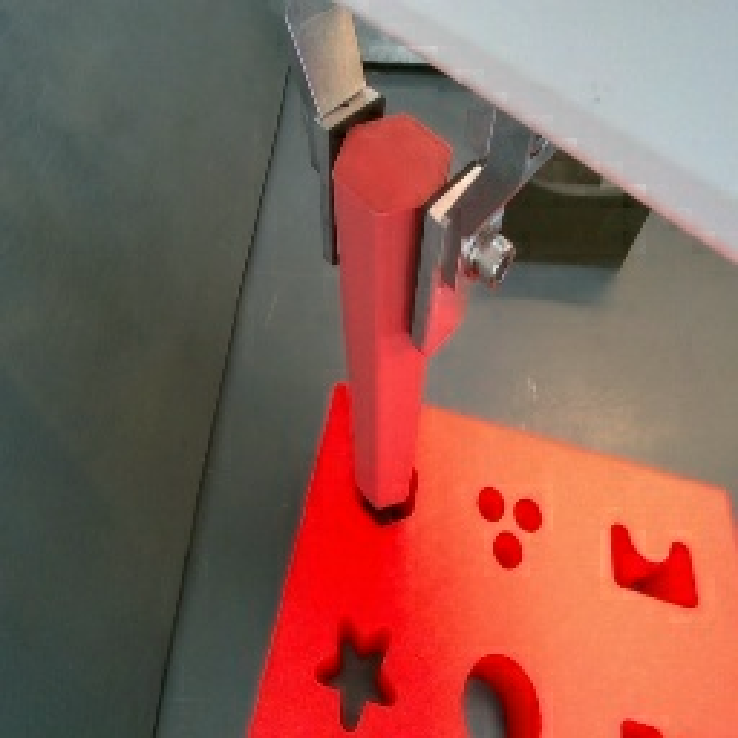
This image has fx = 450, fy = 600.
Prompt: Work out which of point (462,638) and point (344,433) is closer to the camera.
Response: point (462,638)

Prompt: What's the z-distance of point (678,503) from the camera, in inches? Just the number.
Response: 9.8

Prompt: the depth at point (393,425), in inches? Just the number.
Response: 7.0

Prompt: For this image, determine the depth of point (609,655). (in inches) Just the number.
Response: 8.4

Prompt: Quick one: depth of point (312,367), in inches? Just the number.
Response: 13.5

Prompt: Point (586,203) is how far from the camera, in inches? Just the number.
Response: 14.0

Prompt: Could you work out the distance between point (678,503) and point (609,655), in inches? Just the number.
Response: 3.2

